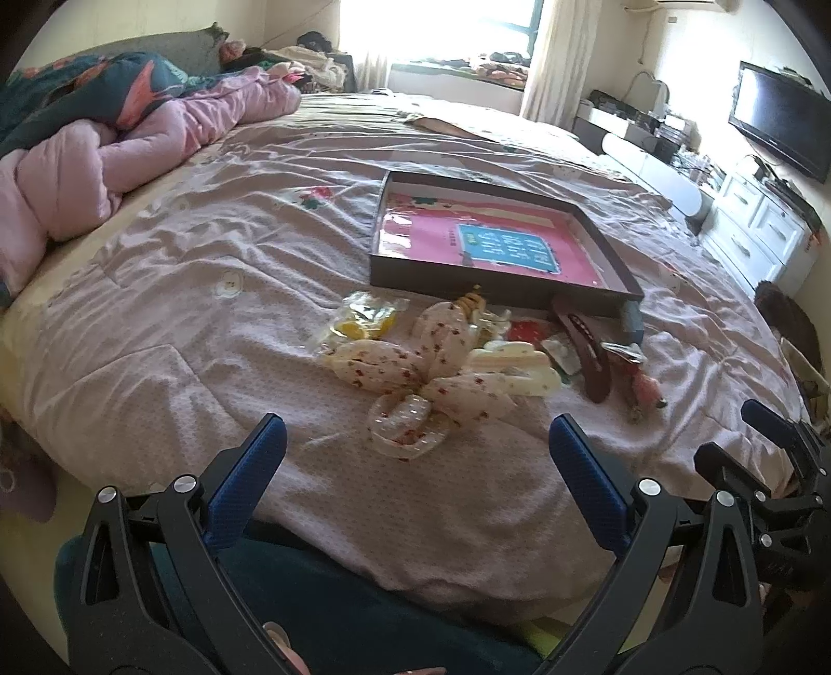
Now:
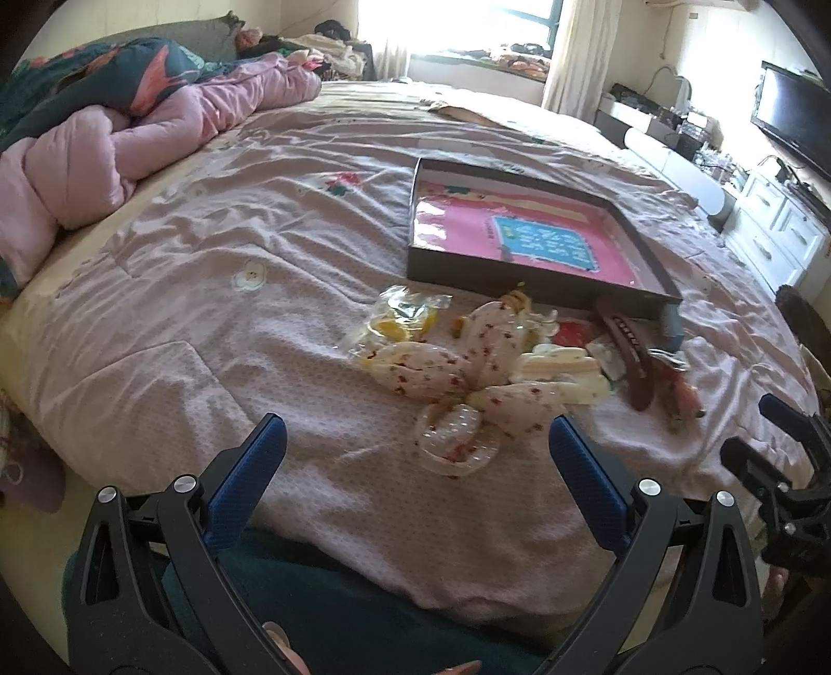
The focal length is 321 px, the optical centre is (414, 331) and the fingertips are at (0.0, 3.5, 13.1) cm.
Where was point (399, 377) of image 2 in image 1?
[357, 371]
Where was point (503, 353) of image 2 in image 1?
[451, 348]
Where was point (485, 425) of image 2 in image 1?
[434, 413]
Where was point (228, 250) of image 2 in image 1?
[209, 261]
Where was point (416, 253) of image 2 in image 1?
[379, 261]
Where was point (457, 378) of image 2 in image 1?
[408, 371]
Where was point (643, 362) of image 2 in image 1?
[599, 357]
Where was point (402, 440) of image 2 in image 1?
[360, 428]
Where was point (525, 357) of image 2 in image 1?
[474, 352]
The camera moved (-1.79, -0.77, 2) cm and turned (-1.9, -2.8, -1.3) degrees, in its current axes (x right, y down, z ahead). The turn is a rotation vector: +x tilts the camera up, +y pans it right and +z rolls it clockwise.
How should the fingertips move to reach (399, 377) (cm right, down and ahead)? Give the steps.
Same point in image 1: (357, 371)
Lens distortion: small
With the camera's turn undone = (357, 371) rotated by (1.9, 2.8, 1.3) degrees = (372, 359)
Disparity in x = 372 − 399 = -27 px
Pixels from centre = 372 − 414 = -42 px
Depth = (focal length × move right − pixels from centre × move ahead) ÷ disparity = (321 × (-1.79) − (-42) × 2) ÷ (-27) = (-574.59 − (-84)) ÷ (-27) = -490.59 ÷ (-27) = 18.2 cm
Right of the camera = (x − centre x) × depth ÷ focal length = (399 − 414) × 18.2 ÷ 321 = -0.9 cm
Down from the camera = (y − centre y) × depth ÷ focal length = (377 − 331) × 18.2 ÷ 321 = 2.6 cm
Offset = (right, down, depth) − fingertips = (-0.9, 2.6, 18.2) − (0.0, 3.5, 13.1) = (-0.9, -0.9, 5.1) cm
Between the fingers? no
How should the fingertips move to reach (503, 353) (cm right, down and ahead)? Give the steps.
Same point in image 1: (451, 348)
Lens distortion: small
With the camera's turn undone = (451, 348) rotated by (1.9, 2.8, 1.3) degrees = (467, 338)
Disparity in x = 467 − 503 = -36 px
Pixels from centre = 467 − 414 = 53 px
Depth = (focal length × move right − pixels from centre × move ahead) ÷ disparity = (321 × (-1.79) − 53 × 2) ÷ (-36) = (-574.59 − 106) ÷ (-36) = -680.59 ÷ (-36) = 18.9 cm
Right of the camera ≈ 5.4 cm
Down from the camera ≈ 1.4 cm
Offset = (right, down, depth) − fingertips = (5.4, 1.4, 18.9) − (0.0, 3.5, 13.1) = (5.4, -2.1, 5.8) cm
Between the fingers? no
